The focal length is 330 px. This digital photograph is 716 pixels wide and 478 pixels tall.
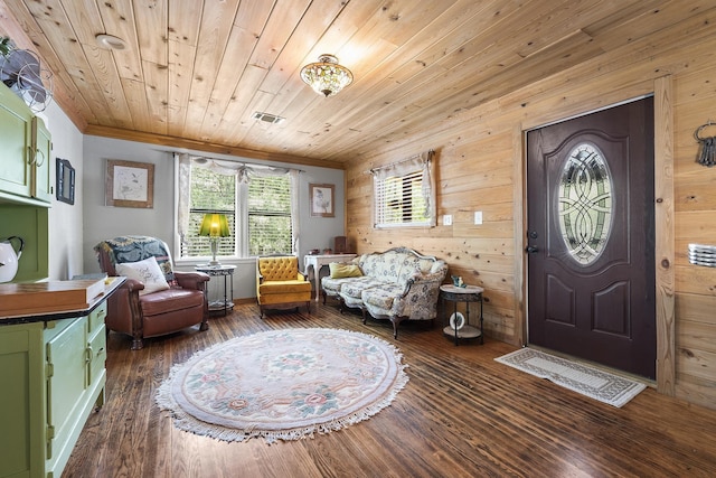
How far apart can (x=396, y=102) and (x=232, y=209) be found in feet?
10.3

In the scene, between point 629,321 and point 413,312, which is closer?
point 629,321

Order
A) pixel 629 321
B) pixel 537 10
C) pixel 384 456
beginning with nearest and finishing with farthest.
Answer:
pixel 384 456 < pixel 537 10 < pixel 629 321

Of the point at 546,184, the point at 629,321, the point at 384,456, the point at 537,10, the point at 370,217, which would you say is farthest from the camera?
the point at 370,217

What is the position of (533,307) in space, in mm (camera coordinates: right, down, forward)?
(1660, 647, 3102)

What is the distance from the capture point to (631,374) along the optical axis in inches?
95.8

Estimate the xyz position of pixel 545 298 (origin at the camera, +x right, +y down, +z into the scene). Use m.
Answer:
(1.72, 0.54, 3.00)

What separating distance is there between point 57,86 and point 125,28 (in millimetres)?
1483

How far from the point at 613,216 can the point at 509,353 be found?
1.44 metres

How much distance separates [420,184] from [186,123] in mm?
3053

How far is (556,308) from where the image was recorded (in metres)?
2.92

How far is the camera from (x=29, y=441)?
1244 millimetres

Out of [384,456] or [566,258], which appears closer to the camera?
[384,456]

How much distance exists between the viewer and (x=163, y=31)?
219 centimetres

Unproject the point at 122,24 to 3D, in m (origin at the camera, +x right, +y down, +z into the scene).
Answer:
(-1.51, -1.38, 2.10)

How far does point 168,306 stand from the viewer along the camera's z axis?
11.1ft

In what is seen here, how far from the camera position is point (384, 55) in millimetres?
2473

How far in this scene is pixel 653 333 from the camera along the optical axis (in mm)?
2318

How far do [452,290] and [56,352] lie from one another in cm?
292

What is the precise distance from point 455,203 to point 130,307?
3611 mm

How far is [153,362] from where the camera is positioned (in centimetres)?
287

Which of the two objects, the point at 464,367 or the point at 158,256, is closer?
the point at 464,367

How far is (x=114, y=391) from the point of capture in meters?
2.32
